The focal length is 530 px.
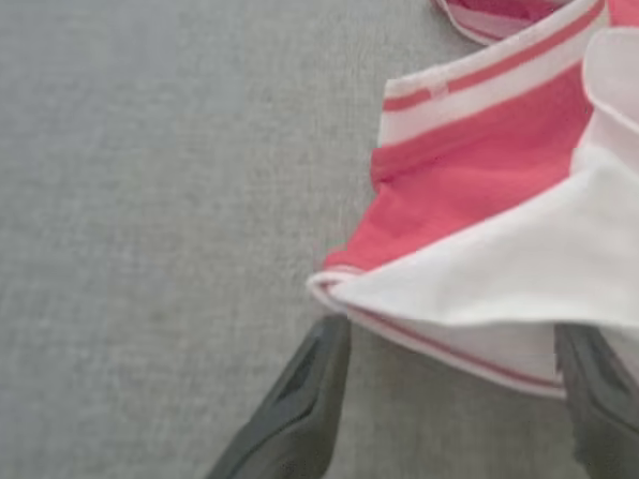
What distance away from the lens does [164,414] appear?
119 mm

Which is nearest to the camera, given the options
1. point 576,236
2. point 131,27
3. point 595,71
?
point 576,236

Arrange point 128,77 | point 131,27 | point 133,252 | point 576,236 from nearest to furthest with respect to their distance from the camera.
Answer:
point 576,236
point 133,252
point 128,77
point 131,27

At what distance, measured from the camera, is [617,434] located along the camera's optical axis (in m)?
0.067

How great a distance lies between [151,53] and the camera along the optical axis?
20.7cm

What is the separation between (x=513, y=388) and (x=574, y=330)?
0.116 ft

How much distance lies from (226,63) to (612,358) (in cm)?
16.8

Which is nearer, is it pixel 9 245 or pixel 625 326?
pixel 625 326

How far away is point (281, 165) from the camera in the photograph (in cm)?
16.6

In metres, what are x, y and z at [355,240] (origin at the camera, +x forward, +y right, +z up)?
(0.138, 0.009, 0.000)

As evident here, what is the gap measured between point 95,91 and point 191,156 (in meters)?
0.047

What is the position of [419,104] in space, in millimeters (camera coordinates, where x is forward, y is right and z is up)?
(145, 27, 37)

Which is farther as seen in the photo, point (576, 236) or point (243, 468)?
point (576, 236)

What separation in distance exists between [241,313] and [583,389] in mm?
83

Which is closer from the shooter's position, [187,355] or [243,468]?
[243,468]

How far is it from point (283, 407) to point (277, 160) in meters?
0.100

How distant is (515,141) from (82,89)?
0.457 feet

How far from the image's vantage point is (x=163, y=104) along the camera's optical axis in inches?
7.35

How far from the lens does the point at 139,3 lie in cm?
23.5

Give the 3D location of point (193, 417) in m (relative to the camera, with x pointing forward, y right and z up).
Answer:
(0.118, -0.026, -0.038)

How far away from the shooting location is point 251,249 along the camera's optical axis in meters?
0.146

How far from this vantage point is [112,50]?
0.209m

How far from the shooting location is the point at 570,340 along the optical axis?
8.6cm
